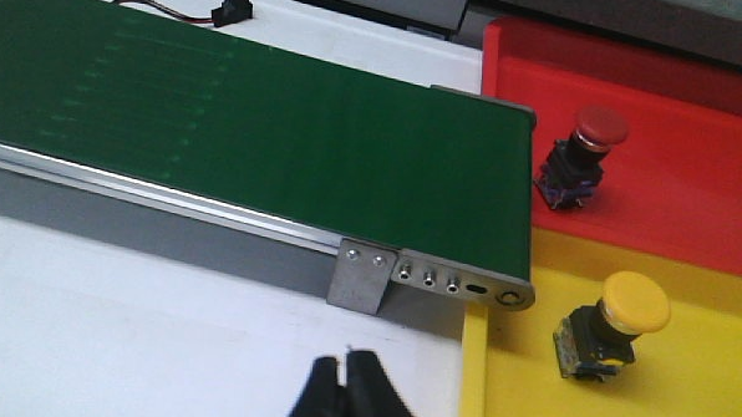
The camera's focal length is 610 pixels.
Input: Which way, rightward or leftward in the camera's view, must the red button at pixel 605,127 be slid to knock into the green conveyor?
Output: Leftward.
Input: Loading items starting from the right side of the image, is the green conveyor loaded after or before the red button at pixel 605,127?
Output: After.
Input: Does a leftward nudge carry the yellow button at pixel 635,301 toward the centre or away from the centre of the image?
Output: Toward the centre.
